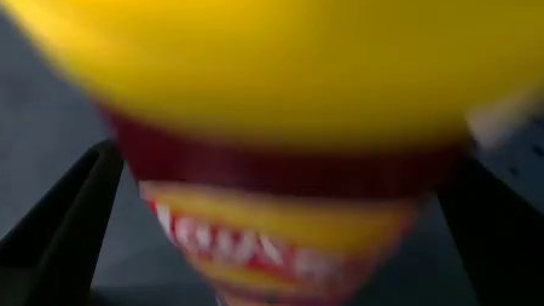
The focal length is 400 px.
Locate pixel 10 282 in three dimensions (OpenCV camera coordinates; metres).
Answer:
(-0.047, 0.023, 0.067)

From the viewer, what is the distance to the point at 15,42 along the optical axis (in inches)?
12.03

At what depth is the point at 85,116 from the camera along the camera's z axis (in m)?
0.270

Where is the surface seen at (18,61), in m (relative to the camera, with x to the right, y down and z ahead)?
(-0.196, -0.071, 0.295)

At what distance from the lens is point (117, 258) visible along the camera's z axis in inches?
8.55

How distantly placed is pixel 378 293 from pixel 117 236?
14.9cm

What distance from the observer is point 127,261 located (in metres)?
0.217

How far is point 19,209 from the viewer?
0.229m

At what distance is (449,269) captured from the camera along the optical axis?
0.730 feet

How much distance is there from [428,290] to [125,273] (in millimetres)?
164

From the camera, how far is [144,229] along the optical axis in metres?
0.228

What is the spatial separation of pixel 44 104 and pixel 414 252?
0.860ft

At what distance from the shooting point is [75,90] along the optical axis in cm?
28.2

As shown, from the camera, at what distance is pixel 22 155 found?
25.0 cm

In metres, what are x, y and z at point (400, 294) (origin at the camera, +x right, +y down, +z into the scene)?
(0.067, 0.075, 0.213)
